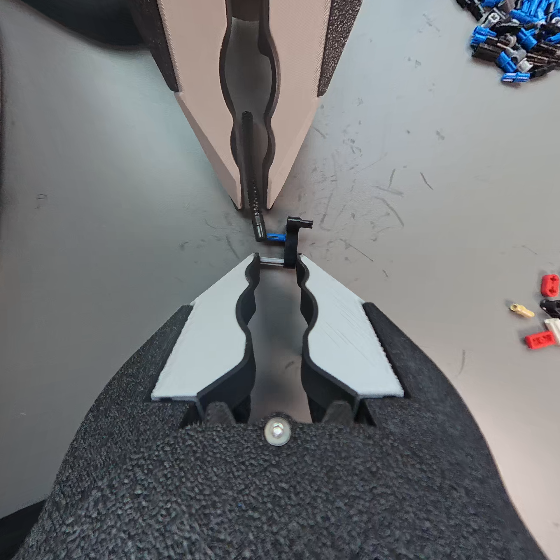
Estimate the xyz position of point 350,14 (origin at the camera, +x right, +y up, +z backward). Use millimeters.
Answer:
(28, 106, -94)

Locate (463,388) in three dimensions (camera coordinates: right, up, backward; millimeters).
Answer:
(120, -71, -153)

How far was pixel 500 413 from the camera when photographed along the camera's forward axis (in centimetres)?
15.3

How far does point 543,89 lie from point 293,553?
0.973ft

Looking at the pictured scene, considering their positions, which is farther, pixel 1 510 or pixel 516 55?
pixel 516 55

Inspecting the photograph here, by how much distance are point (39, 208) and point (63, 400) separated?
0.12 metres

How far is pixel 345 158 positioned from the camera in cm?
16.3

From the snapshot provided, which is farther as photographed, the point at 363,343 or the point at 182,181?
the point at 182,181

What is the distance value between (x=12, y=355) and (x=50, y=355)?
22 millimetres

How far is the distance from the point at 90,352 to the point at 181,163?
13.4 centimetres

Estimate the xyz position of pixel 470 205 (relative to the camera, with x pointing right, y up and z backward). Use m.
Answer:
(0.132, 0.052, -0.163)

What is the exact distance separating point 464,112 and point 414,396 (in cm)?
20.8

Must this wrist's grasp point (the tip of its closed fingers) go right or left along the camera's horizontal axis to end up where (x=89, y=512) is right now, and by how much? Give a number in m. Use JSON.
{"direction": "left", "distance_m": 0.033}

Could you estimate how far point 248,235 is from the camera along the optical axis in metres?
0.16

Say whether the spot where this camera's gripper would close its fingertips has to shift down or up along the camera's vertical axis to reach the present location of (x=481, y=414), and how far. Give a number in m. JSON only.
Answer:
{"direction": "down", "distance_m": 0.102}

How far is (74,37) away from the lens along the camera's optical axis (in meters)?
0.16

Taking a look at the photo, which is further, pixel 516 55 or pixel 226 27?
pixel 516 55

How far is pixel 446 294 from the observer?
0.16 m

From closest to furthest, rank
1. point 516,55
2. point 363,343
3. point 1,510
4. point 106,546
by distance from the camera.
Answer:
point 106,546
point 363,343
point 1,510
point 516,55

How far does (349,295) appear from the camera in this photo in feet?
0.33

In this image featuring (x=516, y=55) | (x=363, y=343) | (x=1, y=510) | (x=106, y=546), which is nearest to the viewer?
(x=106, y=546)

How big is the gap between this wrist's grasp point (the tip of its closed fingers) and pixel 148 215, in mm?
91

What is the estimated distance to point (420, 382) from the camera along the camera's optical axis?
66mm

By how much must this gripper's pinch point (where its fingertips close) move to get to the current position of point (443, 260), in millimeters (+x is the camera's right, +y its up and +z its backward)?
(111, -1, -7)

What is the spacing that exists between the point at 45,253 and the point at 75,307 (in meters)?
0.04

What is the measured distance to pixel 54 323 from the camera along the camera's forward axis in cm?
14.6

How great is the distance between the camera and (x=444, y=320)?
0.513 ft
